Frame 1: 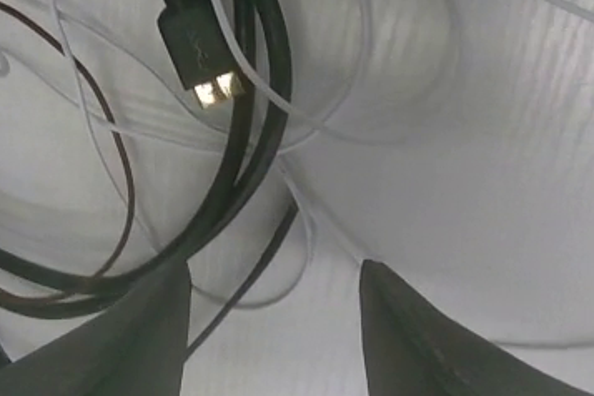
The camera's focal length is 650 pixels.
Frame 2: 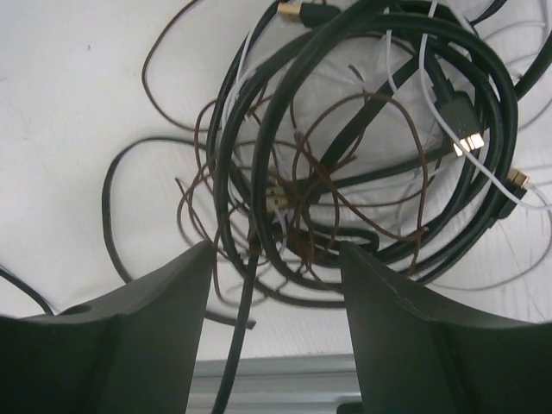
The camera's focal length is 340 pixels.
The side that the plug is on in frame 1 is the left.
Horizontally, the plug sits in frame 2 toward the right.
